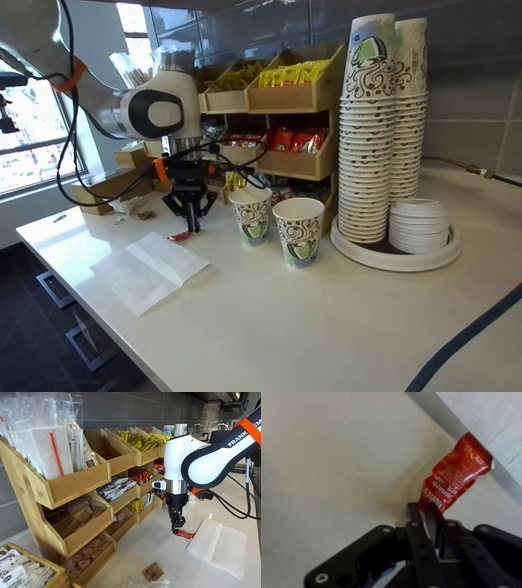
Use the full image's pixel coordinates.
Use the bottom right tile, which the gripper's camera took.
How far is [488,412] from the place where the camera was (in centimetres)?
15.5

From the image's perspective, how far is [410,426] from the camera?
6.06 inches

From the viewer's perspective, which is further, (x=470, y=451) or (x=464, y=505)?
(x=464, y=505)

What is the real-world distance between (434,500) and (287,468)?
0.118m

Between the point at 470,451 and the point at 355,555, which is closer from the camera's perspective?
the point at 355,555

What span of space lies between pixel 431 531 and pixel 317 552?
0.331ft

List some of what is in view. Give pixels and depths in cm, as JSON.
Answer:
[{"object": "white sheet", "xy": [518, 438], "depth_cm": 16.3}, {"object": "red sachet", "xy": [454, 474], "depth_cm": 14.8}, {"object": "counter", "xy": [333, 460], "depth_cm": 15.6}]

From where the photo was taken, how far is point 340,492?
0.163m

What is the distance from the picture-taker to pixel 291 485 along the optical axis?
158 mm

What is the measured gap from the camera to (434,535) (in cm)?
14.1

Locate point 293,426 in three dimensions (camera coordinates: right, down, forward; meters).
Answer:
(-0.073, -0.047, 0.147)

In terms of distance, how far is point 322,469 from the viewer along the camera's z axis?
15.7 cm

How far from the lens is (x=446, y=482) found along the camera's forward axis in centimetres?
15.0

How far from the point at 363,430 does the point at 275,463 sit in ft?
0.239

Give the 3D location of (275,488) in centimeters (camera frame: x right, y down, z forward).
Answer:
(-9.3, -0.1, 15.7)

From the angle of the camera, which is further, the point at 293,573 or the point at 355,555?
the point at 293,573

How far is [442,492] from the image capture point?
152 millimetres

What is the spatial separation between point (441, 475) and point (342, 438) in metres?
0.080
